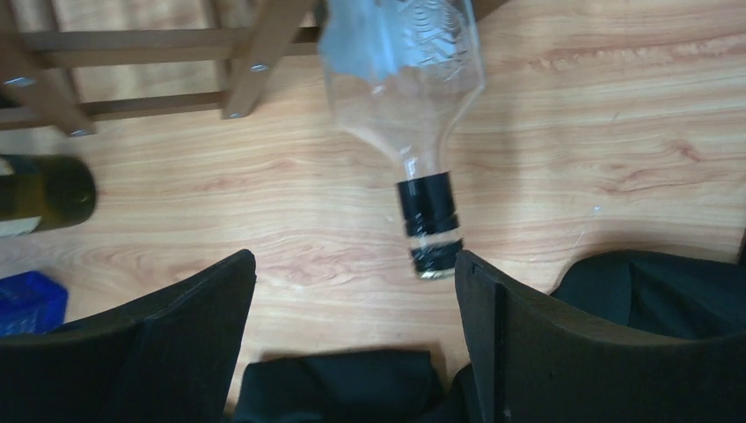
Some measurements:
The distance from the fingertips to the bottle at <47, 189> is 341 millimetres.
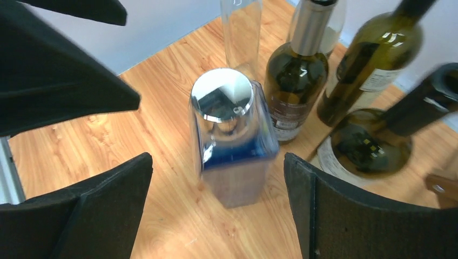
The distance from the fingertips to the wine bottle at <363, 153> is 150 millimetres.
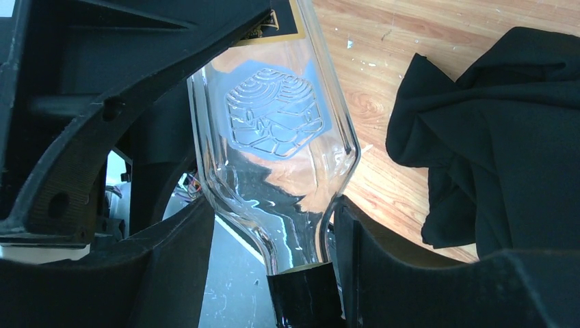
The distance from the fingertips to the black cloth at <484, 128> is 194 millimetres.
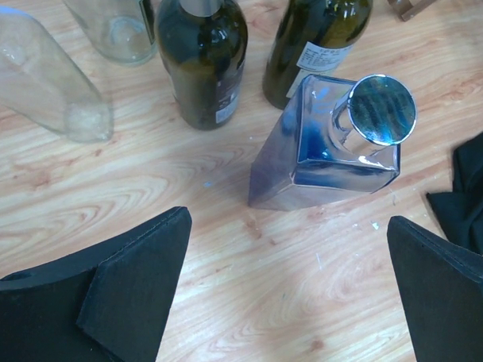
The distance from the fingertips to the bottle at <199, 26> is 169 millimetres.
